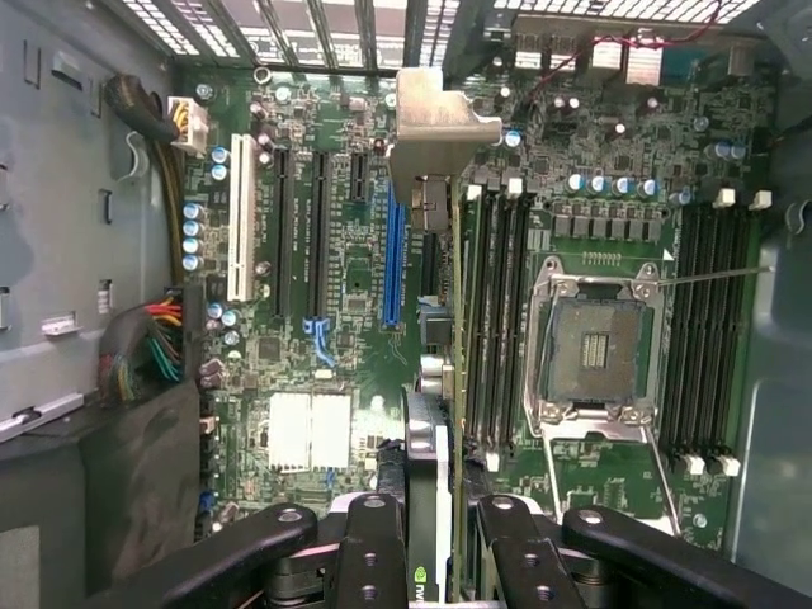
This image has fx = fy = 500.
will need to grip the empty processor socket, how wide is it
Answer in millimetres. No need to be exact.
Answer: Roughly 50 millimeters.
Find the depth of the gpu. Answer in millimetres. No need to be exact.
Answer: Roughly 129 millimeters.
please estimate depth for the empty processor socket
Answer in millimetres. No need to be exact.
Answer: Roughly 281 millimeters.
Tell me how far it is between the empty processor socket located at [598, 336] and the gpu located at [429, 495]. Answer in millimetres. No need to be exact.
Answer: Roughly 186 millimeters.
